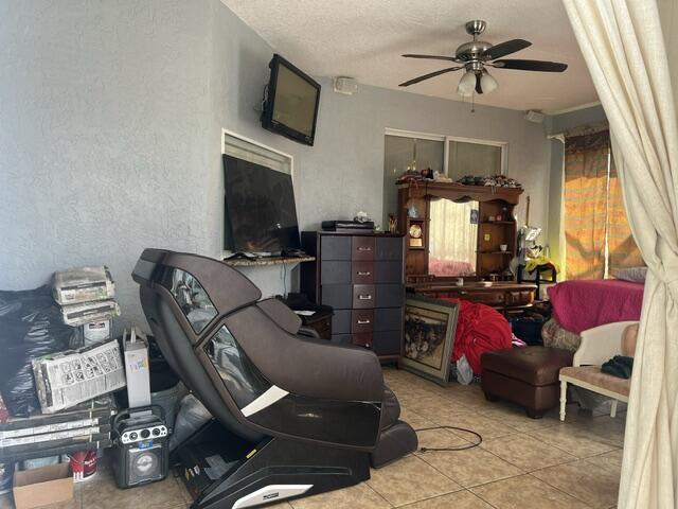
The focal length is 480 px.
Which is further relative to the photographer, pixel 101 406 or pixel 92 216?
pixel 92 216

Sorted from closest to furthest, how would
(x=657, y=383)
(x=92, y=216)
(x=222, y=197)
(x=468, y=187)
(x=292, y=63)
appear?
(x=657, y=383) < (x=92, y=216) < (x=222, y=197) < (x=292, y=63) < (x=468, y=187)

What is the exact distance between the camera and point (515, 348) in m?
3.81

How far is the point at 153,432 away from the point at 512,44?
10.6 feet

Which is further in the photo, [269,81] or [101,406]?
[269,81]

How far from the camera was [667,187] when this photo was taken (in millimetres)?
1285

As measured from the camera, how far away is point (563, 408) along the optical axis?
3.31 meters

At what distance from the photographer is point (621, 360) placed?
309cm

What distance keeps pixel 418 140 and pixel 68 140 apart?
390 cm

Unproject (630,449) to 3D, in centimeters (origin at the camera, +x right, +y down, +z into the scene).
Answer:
(83, 55, 135)

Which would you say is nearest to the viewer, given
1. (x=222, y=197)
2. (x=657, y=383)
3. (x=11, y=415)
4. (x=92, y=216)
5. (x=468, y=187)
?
(x=657, y=383)

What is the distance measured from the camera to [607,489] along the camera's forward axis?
8.01 feet

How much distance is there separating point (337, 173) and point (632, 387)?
13.1 ft

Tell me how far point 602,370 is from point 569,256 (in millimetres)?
3289

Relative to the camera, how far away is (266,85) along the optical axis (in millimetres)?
3951

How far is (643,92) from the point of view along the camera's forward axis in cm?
127

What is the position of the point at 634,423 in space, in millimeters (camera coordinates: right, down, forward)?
(841, 482, 1355)

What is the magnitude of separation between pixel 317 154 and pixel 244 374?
3293 millimetres

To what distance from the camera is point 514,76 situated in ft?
16.0

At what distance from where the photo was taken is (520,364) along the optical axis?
3461mm

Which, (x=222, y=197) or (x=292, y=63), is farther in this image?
(x=292, y=63)

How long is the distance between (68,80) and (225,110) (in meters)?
1.01

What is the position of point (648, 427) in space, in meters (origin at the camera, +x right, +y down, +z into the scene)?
(0.86, 0.48, 1.32)
